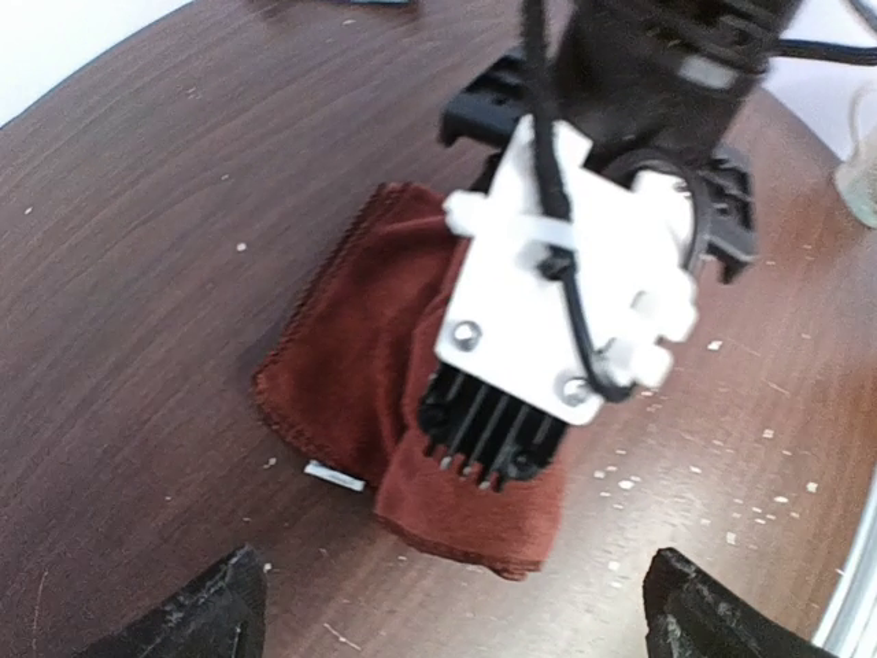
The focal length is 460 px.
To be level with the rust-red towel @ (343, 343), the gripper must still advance 11.8 centimetres.
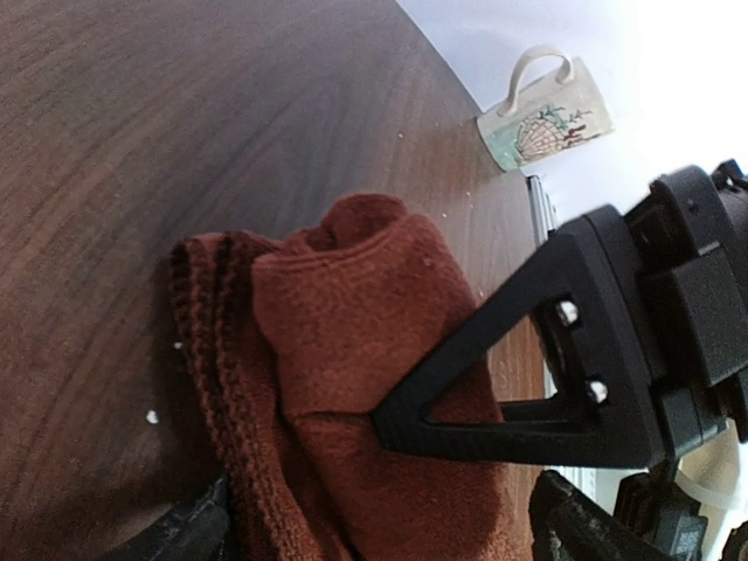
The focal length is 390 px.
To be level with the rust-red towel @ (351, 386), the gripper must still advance 1.6 centimetres.
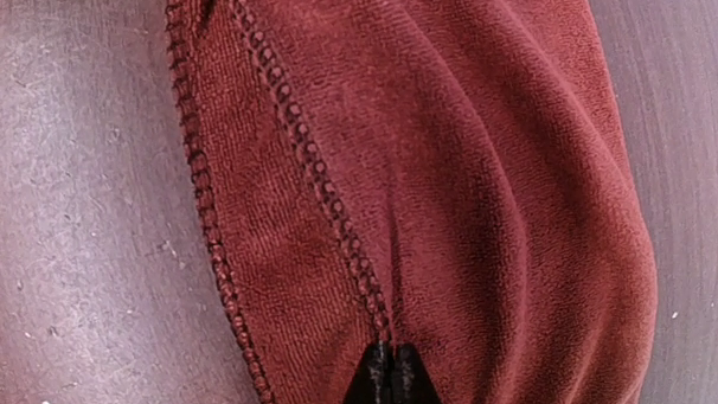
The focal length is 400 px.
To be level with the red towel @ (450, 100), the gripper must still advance 3.9 centimetres.
